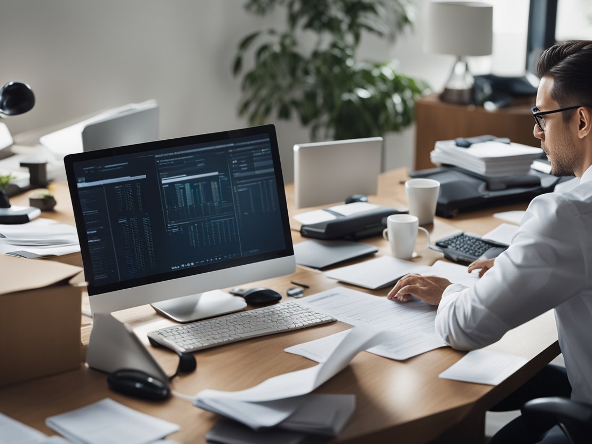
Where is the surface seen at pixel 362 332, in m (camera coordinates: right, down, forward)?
(0.13, 0.21, 1.34)

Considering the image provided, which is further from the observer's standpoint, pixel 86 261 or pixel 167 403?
pixel 86 261

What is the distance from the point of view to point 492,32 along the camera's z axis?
3669 millimetres

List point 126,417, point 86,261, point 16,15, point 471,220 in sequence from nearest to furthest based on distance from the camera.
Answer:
point 126,417, point 86,261, point 471,220, point 16,15

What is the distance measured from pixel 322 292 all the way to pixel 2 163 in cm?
164

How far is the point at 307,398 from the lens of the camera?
1227mm

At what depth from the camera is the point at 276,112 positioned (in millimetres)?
4495

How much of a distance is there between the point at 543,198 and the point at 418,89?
10.2 feet

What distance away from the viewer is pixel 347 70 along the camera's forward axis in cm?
411

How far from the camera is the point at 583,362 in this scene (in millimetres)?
1391

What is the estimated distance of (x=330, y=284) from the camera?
1.84 meters

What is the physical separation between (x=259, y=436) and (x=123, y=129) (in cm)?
155

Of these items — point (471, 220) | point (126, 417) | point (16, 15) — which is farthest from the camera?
point (16, 15)

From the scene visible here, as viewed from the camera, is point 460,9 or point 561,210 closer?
point 561,210

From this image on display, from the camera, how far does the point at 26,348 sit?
1346 mm

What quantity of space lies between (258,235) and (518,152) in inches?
51.2

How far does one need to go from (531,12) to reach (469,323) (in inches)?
156

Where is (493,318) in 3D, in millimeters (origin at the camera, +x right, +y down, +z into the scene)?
(389, 190, 1351)

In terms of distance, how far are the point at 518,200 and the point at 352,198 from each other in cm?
64

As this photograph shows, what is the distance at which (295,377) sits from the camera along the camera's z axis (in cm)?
128

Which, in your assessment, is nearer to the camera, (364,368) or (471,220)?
(364,368)

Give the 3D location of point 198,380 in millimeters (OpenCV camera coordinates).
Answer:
(-190, 308, 1340)

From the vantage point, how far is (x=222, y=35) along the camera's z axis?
164 inches
